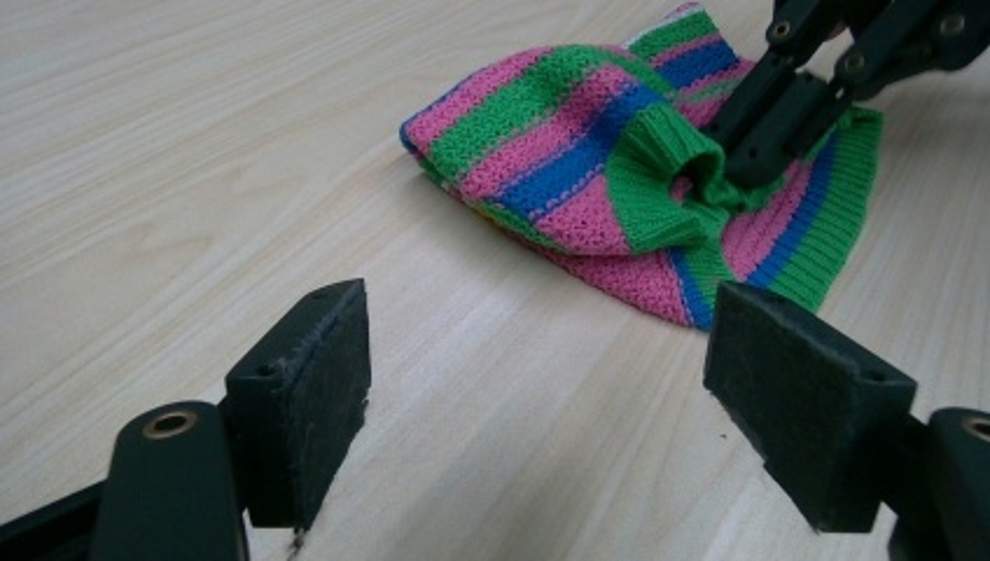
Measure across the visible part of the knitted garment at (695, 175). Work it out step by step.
Real size ≈ 14.3 cm
Opposite edges: (504, 61), (842, 264)
Size in pixels = √((842 - 504)² + (264 - 61)²) = 394 px
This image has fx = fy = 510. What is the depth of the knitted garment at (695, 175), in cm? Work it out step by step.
Distance = focal length · real size / size in pixels = 510 · 14.3 / 394 = 18.5 cm
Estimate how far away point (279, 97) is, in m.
0.227
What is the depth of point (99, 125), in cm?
20.8
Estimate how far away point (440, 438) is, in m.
0.141
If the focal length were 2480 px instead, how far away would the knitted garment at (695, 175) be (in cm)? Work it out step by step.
Distance = focal length · real size / size in pixels = 2480 · 14.3 / 394 = 90.0 cm
